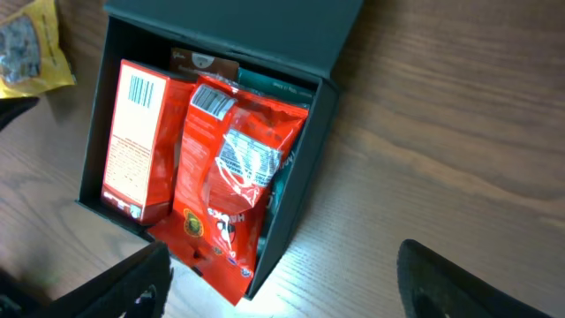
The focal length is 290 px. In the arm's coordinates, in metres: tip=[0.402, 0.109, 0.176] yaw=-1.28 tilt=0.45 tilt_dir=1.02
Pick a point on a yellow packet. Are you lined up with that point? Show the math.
Yellow packet: at (33, 65)
Going straight down, the gripper lands at: (341, 176)
Offset right in the image ≈ -0.375 m
Offset up in the image ≈ 0.121 m
Image right, in the arm's axes = (cos(yaw), sin(yaw)) = (cos(-1.28), sin(-1.28)) = (0.287, -0.958)
Image up, in the arm's axes = (-sin(yaw), cos(yaw)) = (0.958, 0.287)
Move = offset right * image right + offset up * image up = -0.375 * (0.287, -0.958) + 0.121 * (0.958, 0.287) = (0.008, 0.394) m
Target = tip + move = (0.402, 0.109) + (0.008, 0.394) = (0.410, 0.503) m
Distance to move = sqrt(0.008^2 + 0.394^2) = 0.394 m
Lined up (within 0.02 m)? 0.394 >= 0.02, so no
